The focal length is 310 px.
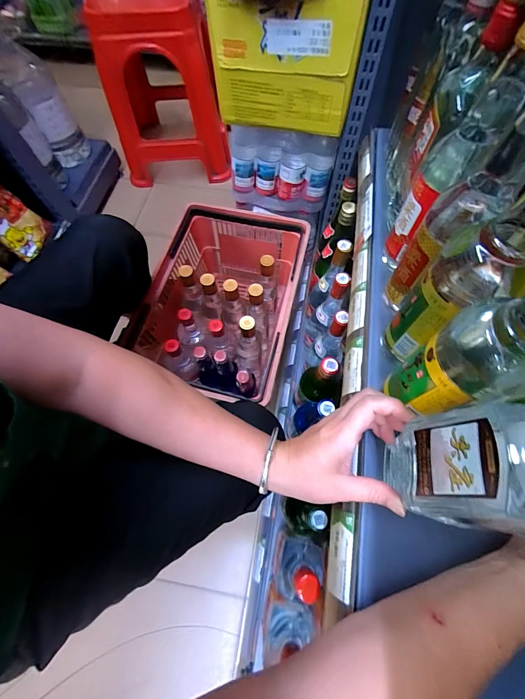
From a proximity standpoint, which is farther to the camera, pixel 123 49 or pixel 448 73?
pixel 123 49

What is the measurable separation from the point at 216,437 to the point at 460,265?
24.7cm

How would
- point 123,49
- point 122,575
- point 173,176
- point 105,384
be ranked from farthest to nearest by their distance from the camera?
1. point 173,176
2. point 123,49
3. point 122,575
4. point 105,384

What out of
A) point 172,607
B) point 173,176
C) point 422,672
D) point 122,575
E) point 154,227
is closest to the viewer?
point 422,672

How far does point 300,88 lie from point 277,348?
45.9cm

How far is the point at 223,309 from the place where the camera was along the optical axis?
29.44 inches

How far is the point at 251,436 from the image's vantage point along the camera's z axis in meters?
0.294

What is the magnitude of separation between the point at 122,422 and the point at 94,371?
5.3cm

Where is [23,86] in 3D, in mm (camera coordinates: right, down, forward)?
(-683, -754, 857)

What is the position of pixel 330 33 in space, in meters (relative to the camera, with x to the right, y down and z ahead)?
(0.102, -0.474, 0.438)

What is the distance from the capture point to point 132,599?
26.56 inches

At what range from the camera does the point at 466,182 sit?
0.797ft

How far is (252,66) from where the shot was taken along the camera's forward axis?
1.638ft

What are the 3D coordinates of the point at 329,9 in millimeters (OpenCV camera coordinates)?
(96, -486, 417)

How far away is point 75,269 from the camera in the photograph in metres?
0.526

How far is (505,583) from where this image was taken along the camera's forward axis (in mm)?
230

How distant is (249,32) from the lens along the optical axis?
1.523 feet

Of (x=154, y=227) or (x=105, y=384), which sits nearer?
(x=105, y=384)

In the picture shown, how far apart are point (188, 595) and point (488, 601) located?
66.5cm

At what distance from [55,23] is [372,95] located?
2.036 metres

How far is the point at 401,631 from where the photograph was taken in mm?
222

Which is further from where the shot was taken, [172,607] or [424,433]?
[172,607]

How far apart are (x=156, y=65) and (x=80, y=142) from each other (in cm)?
77.1
